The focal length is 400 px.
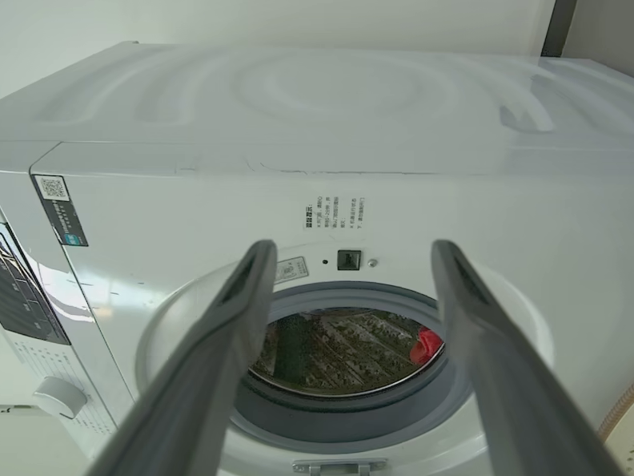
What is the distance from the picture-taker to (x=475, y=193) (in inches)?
12.04

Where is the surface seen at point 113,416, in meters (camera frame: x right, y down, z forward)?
(-0.252, 0.221, 0.505)

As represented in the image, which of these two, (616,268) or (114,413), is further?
(114,413)

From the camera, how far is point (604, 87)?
21.19 inches

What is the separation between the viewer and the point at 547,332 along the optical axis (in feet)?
1.33

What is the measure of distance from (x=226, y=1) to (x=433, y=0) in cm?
40.7

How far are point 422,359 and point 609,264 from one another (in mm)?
343

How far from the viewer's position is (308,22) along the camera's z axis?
2.568 feet

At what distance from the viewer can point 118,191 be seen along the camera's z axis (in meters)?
0.31

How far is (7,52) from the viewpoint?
0.82m

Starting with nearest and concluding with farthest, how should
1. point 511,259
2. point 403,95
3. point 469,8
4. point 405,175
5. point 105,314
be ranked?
point 405,175, point 511,259, point 105,314, point 403,95, point 469,8

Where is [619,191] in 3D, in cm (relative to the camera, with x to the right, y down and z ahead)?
(25.3, -3.9, 30.6)

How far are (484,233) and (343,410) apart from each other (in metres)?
0.42

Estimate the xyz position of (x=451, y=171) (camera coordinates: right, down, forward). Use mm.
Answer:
(105, -53, 303)

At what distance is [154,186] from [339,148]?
0.484 feet

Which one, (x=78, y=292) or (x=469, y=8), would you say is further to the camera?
(x=469, y=8)

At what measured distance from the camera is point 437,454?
23.56 inches

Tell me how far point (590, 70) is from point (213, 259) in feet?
2.31

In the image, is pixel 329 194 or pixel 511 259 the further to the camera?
pixel 511 259

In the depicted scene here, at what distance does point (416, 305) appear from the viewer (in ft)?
1.33

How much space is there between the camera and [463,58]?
0.68m

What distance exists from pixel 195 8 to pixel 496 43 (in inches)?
24.31

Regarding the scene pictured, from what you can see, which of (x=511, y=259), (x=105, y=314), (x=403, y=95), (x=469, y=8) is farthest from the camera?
(x=469, y=8)
